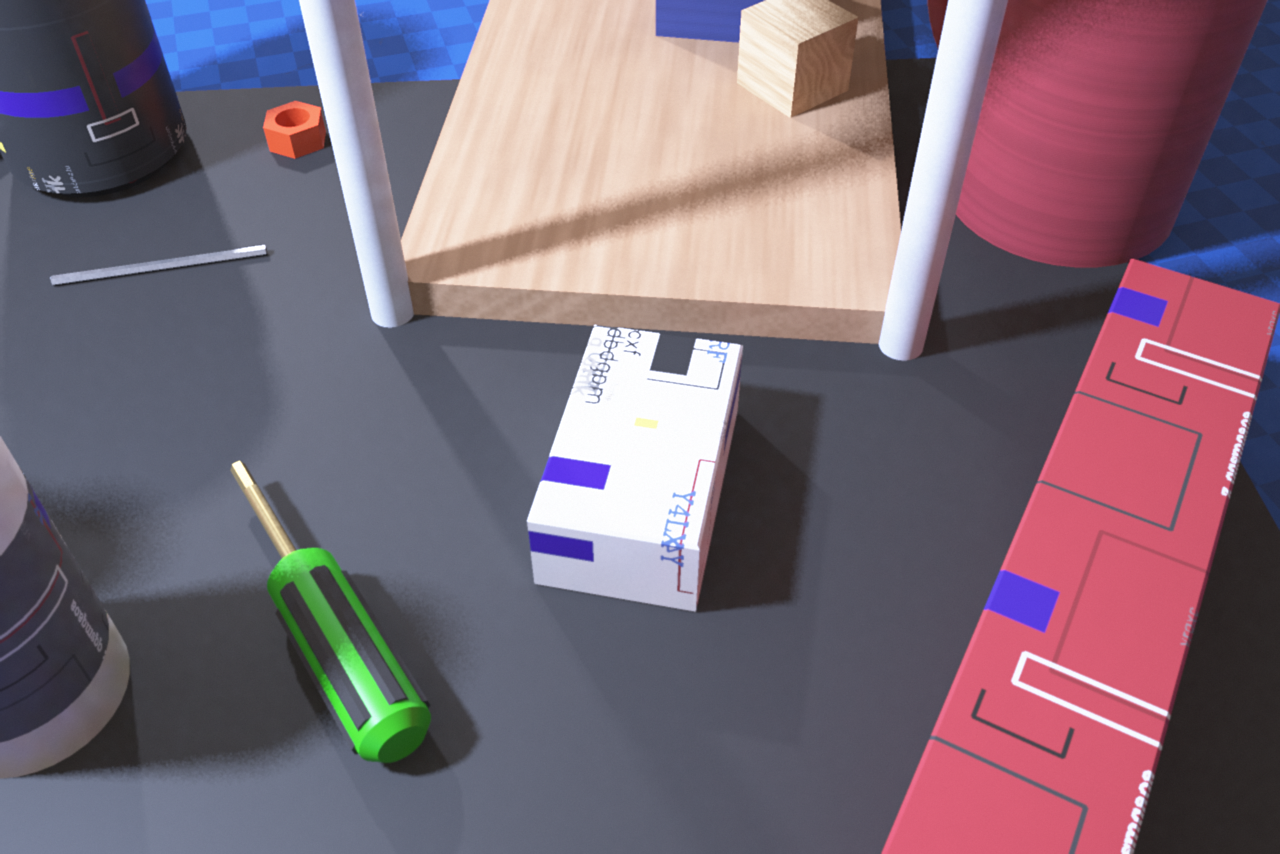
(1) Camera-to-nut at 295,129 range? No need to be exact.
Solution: about 42 centimeters
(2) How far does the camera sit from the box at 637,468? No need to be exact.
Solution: about 29 centimeters
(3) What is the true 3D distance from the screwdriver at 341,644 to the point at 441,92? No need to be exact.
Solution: about 26 centimeters
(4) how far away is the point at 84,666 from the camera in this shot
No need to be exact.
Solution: about 26 centimeters
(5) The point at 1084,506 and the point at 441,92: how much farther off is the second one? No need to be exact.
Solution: about 20 centimeters
